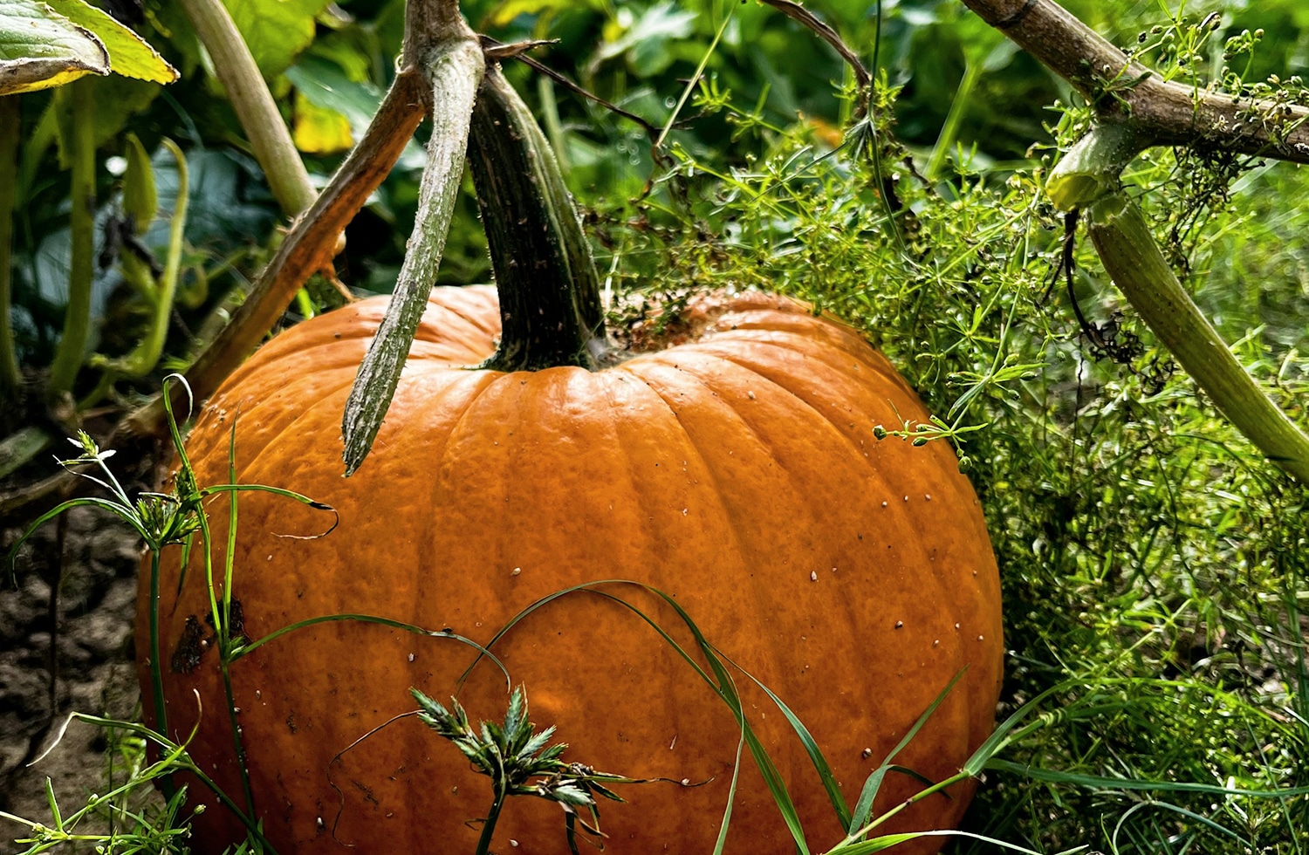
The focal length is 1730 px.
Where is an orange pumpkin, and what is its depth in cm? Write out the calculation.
Position in the image: (570, 509)
Endpoints: (144, 601), (995, 569)
Span in pixels = sqrt((995 - 144)^2 + (601 - 569)^2) = 852 px
True span ≈ 29.0 cm
Distance = focal length * true span / span in pixels = 1730 * 29.0 / 852 = 58.9 cm
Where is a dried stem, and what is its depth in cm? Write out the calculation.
Position in the image: (424, 242)
Endpoints: (353, 470), (471, 34)
Span in pixels = sqrt((471 - 353)^2 + (470 - 34)^2) = 452 px
True span ≈ 13.9 cm
Distance = focal length * true span / span in pixels = 1730 * 13.9 / 452 = 53.2 cm
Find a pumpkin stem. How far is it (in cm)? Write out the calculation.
Position in the image: (531, 240)
Endpoints: (490, 70), (563, 363)
Span in pixels = sqrt((563 - 490)^2 + (363 - 70)^2) = 302 px
True span ≈ 11.4 cm
Distance = focal length * true span / span in pixels = 1730 * 11.4 / 302 = 65.3 cm
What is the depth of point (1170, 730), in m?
0.67
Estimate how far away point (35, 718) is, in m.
0.74
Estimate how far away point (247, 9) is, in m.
0.81
